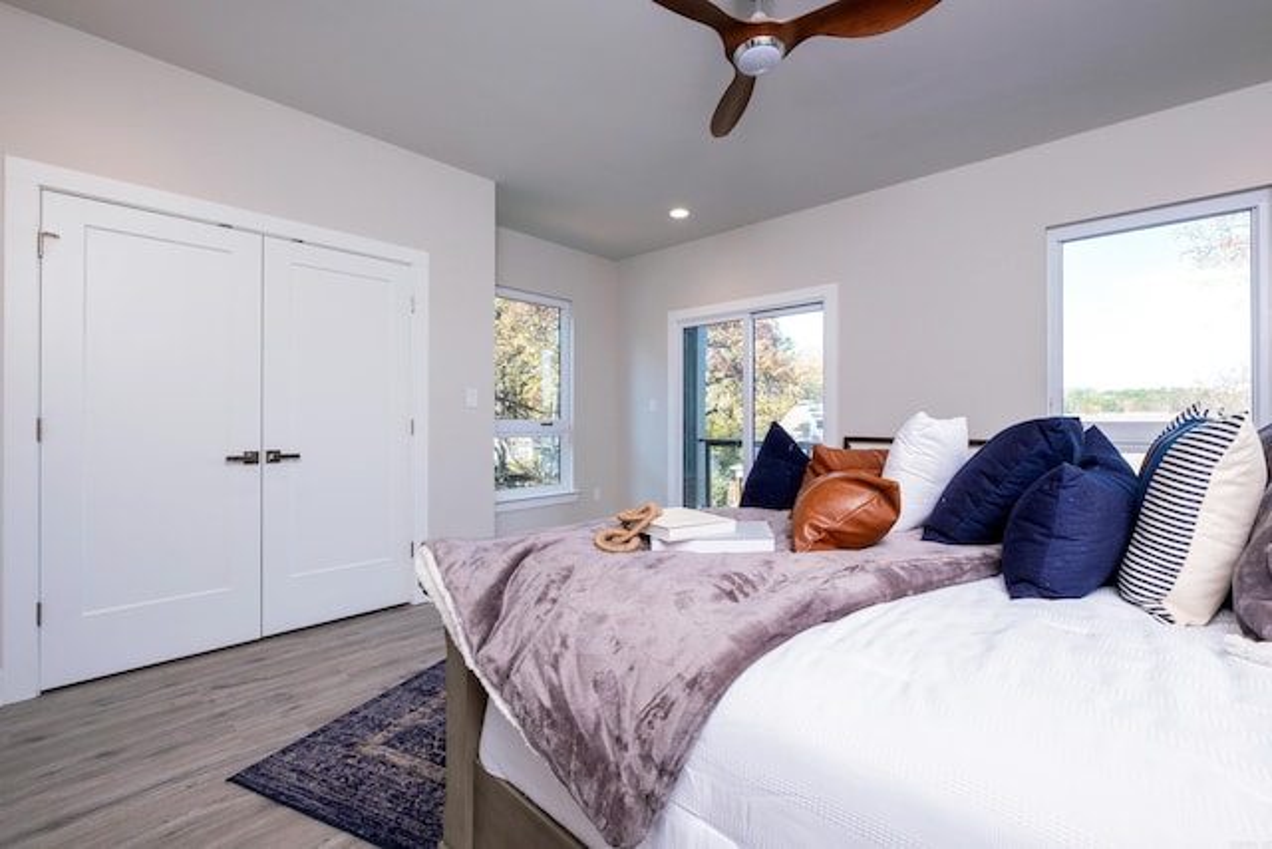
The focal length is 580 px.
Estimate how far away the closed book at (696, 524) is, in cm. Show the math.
Edges: (646, 532), (734, 519)
True span ~ 22.4 cm
Span in pixels = sqrt((734 - 646)**2 + (532 - 519)**2) = 89 px
Distance = focal length * true span / span in pixels = 580 * 22.4 / 89 = 146.0 cm
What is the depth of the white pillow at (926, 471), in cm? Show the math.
Edges: (967, 418), (892, 529)
True span ~ 43.5 cm
Span in pixels = sqrt((967 - 892)**2 + (529 - 418)**2) = 134 px
Distance = focal length * true span / span in pixels = 580 * 43.5 / 134 = 188.3 cm
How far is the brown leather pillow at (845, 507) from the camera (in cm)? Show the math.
Edges: (791, 512), (900, 512)
True span ~ 27.6 cm
Span in pixels = 900 - 791 = 109 px
Distance = focal length * true span / span in pixels = 580 * 27.6 / 109 = 146.9 cm
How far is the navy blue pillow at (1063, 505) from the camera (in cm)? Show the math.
Edges: (1086, 429), (1086, 596)
True span ~ 35.6 cm
Span in pixels = 596 - 429 = 167 px
Distance = focal length * true span / span in pixels = 580 * 35.6 / 167 = 123.6 cm
